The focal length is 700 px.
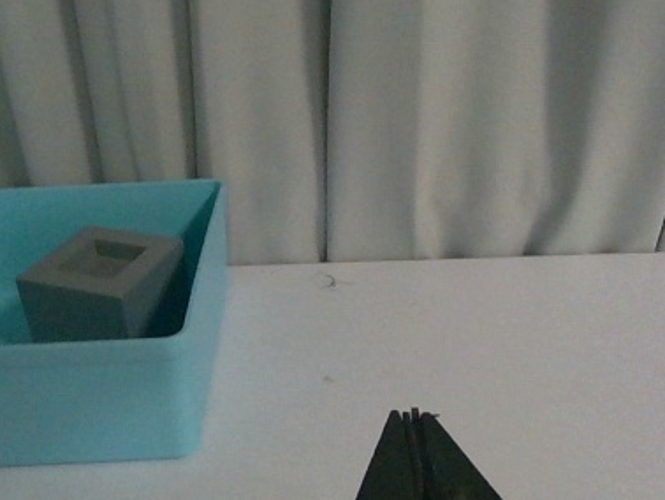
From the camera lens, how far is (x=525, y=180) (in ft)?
2.151

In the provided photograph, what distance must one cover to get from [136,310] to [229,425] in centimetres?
10.4

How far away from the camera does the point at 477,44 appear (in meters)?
0.584

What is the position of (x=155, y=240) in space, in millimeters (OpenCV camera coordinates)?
(-137, -7, 544)

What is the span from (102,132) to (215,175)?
0.102 m

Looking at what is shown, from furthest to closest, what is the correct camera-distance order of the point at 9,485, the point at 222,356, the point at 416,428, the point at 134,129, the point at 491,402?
the point at 134,129, the point at 222,356, the point at 491,402, the point at 9,485, the point at 416,428

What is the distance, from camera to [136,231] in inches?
24.29

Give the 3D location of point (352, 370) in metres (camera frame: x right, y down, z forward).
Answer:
(0.015, 0.093, 0.538)

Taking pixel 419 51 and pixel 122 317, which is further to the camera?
pixel 419 51

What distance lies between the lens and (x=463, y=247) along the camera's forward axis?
0.686 m

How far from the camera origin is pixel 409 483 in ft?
0.265

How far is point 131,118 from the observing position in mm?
591

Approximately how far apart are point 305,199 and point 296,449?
0.260 m

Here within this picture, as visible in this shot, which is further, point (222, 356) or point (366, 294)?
point (366, 294)

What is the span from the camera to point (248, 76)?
1.913 ft

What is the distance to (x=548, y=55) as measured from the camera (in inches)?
23.48

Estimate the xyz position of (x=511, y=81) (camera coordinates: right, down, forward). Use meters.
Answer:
(0.152, -0.143, 0.600)

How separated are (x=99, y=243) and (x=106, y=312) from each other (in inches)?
3.22

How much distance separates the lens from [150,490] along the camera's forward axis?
17.13 inches

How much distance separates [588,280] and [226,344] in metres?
0.333

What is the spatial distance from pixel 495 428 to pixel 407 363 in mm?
90

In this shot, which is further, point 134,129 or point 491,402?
point 134,129

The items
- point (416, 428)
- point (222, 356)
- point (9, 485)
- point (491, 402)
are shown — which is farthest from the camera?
point (222, 356)
